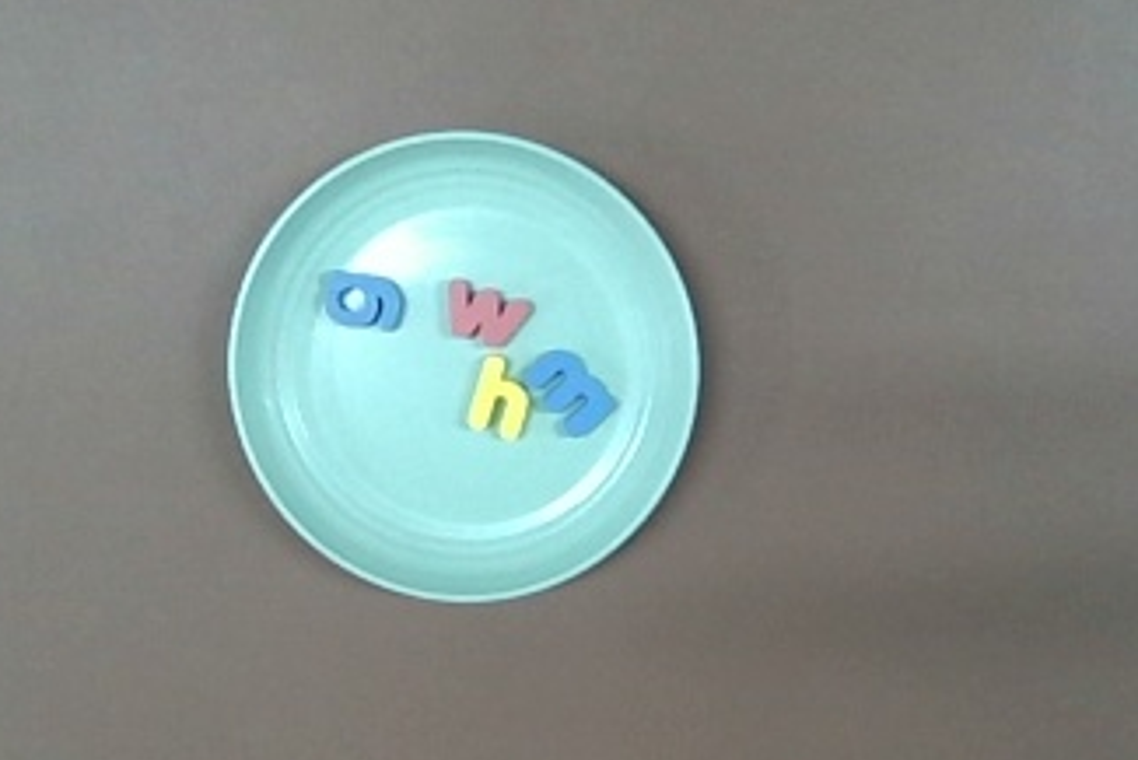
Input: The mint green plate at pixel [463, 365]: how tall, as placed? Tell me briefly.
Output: Its top is 2.1 centimeters up.
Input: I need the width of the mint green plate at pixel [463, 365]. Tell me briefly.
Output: Approximately 19.7 centimeters.
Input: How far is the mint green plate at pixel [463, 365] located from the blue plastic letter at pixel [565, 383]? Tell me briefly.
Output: About 4.5 centimeters, straight-line.
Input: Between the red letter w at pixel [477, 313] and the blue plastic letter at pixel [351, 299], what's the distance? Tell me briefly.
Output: Best guess: 5.5 centimeters.
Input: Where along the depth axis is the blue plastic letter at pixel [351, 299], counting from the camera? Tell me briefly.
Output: I'd say 58.6 centimeters.
